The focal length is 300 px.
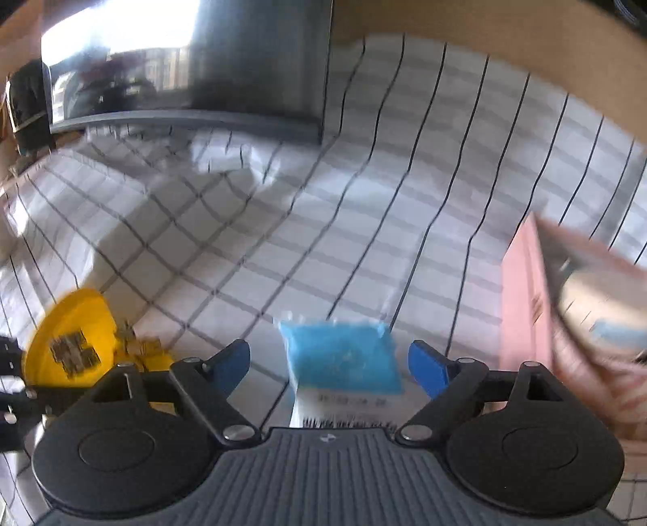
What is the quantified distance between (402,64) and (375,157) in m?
0.119

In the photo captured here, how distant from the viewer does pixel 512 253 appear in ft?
0.813

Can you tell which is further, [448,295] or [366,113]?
[366,113]

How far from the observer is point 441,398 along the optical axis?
2.72 inches

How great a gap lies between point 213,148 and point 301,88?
0.202 meters

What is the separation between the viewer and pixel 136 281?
242mm

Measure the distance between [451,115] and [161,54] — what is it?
33.1 cm

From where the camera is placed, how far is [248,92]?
0.234 meters

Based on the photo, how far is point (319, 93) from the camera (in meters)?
0.210

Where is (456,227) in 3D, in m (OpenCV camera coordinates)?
(0.133, -0.047, 0.289)

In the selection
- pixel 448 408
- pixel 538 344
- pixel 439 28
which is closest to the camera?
pixel 448 408

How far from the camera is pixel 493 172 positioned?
0.884 ft

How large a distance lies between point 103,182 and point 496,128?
449 millimetres

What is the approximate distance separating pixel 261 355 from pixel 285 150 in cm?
21.7

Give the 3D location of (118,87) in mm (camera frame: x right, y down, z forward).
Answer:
(-299, -267, 296)

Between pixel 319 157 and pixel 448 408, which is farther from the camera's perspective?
pixel 319 157

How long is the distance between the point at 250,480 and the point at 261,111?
10.74 inches

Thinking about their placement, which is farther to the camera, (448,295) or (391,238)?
(391,238)

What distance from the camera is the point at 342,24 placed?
0.889 feet

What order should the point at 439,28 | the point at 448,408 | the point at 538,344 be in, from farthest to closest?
1. the point at 439,28
2. the point at 538,344
3. the point at 448,408

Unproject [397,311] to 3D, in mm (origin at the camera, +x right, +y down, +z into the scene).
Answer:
(57, 30, 237)

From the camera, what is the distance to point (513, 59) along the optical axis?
210 mm

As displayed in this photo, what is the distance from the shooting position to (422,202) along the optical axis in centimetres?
28.3
